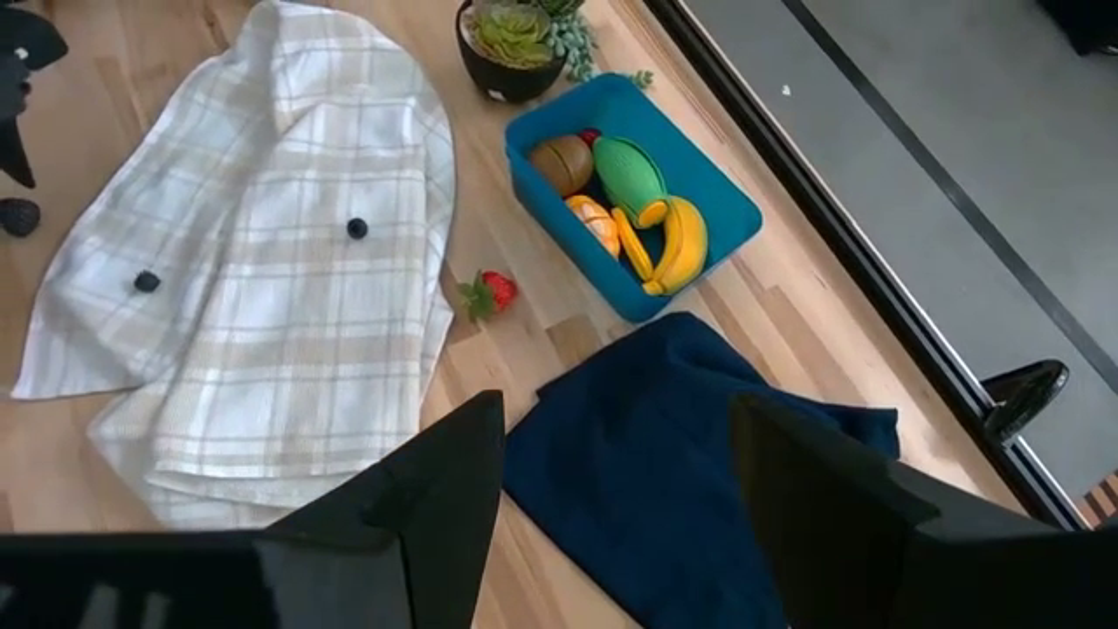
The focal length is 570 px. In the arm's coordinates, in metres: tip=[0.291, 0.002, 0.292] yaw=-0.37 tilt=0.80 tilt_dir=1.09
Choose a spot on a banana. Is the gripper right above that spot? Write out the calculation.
Banana: pixel (680, 241)
Going straight down, the gripper lands at: (535, 530)
Error right in the picture: about 0.109 m
Error up in the picture: about 0.218 m
Picture right, in the arm's axes = (cos(yaw), sin(yaw)) = (cos(-0.37), sin(-0.37)) = (0.932, -0.362)
Picture up, in the arm's axes = (-sin(yaw), cos(yaw)) = (0.362, 0.932)
Move = error right * picture right + error up * picture up = 0.109 * (0.932, -0.362) + 0.218 * (0.362, 0.932) = (0.181, 0.164) m
Target = tip + move = (0.291, 0.002) + (0.181, 0.164) = (0.472, 0.166) m
Length of the move = sqrt(0.181^2 + 0.164^2) = 0.244 m
Lined up (within 0.02 m)? 0.244 >= 0.02, so no
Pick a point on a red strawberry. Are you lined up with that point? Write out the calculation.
Red strawberry: pixel (498, 290)
Going straight down, the gripper lands at: (535, 530)
Error right in the picture: about -0.034 m
Error up in the picture: about 0.164 m
Picture right, in the arm's axes = (cos(yaw), sin(yaw)) = (cos(-0.37), sin(-0.37)) = (0.932, -0.362)
Picture up, in the arm's axes = (-sin(yaw), cos(yaw)) = (0.362, 0.932)
Move = error right * picture right + error up * picture up = -0.034 * (0.932, -0.362) + 0.164 * (0.362, 0.932) = (0.028, 0.165) m
Target = tip + move = (0.291, 0.002) + (0.028, 0.165) = (0.319, 0.167) m
Length of the move = sqrt(0.028^2 + 0.165^2) = 0.167 m
Lined up (within 0.02 m)? 0.167 >= 0.02, so no
